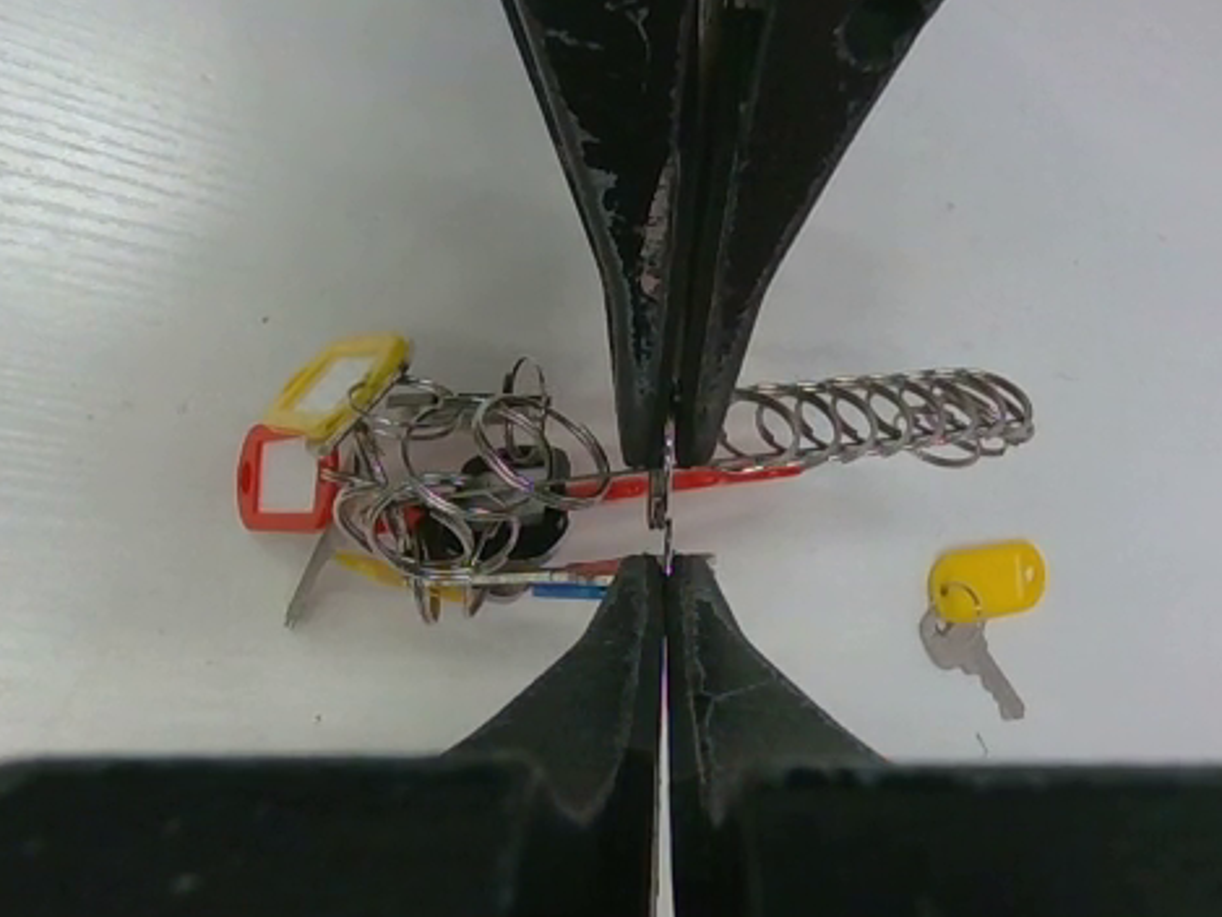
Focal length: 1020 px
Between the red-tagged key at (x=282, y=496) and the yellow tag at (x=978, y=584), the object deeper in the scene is the yellow tag.
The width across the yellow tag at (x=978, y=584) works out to 0.02 meters.
